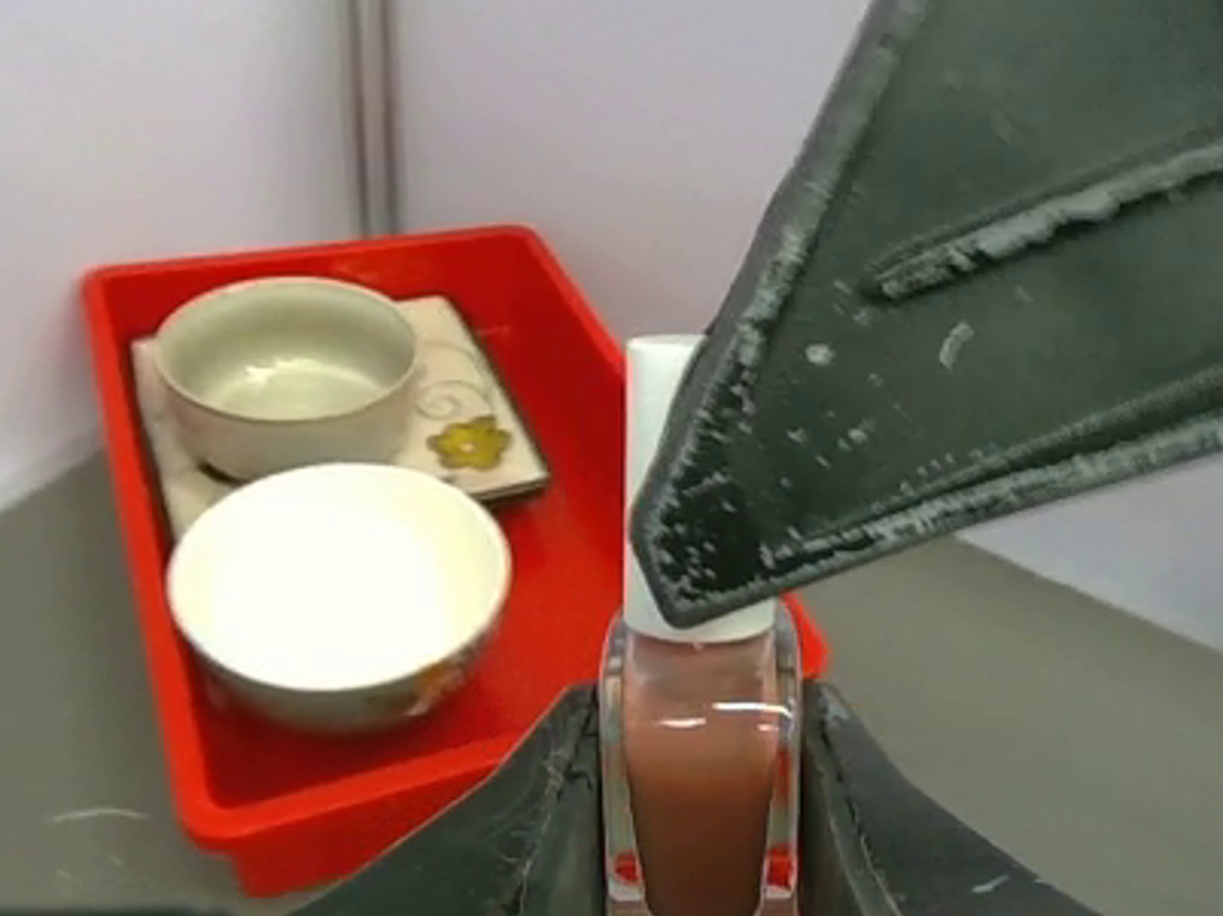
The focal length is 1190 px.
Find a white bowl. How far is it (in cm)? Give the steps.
Position in the image: (333, 588)
Opposite edges: (168, 596), (506, 596)
Size in pixels = 506 - 168 = 338 px
True size ≈ 15.2 cm
Depth = focal length × true size / size in pixels = 1190 × 15.2 / 338 = 53.5 cm
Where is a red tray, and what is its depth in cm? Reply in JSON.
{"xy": [299, 807], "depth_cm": 46.9}
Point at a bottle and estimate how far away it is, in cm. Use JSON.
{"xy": [698, 701], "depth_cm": 12.1}
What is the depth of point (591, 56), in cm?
75.8
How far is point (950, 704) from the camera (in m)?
0.662
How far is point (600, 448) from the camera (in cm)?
75.0
